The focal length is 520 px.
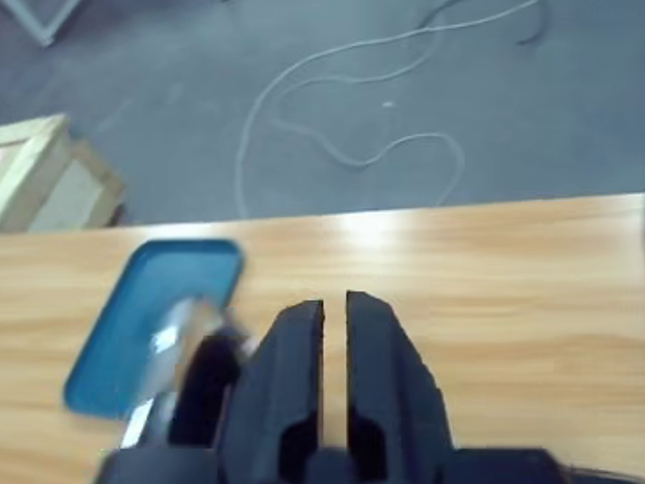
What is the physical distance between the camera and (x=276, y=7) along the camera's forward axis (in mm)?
2702

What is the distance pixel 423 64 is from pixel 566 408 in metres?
1.829

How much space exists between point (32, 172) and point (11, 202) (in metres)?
0.123

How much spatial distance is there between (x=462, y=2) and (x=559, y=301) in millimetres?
2021

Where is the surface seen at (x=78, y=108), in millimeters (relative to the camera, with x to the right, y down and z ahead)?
(-1230, -661, 2814)

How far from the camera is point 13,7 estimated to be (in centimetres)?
335.0

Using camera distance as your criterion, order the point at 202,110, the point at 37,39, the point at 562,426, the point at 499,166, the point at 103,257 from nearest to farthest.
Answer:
the point at 562,426
the point at 103,257
the point at 499,166
the point at 202,110
the point at 37,39

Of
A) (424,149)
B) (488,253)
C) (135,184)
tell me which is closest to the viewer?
(488,253)

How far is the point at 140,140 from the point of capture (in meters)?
2.415

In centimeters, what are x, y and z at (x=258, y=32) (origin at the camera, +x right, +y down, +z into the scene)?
(-29.1, -94.9, 261.8)

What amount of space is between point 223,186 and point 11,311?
1.336 m

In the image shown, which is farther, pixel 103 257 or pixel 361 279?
pixel 103 257

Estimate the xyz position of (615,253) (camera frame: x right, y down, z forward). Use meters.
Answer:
(0.259, 0.010, 0.464)

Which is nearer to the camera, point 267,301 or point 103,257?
point 267,301

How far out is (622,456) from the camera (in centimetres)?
35.8

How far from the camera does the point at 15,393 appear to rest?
0.614 meters

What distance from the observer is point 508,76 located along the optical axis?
6.046 ft

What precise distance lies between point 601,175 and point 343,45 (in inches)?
48.84

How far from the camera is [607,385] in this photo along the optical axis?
15.49 inches

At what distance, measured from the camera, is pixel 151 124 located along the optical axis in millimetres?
2470

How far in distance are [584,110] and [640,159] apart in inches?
10.17

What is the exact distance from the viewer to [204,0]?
3.038 m

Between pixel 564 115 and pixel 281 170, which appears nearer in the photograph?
pixel 564 115
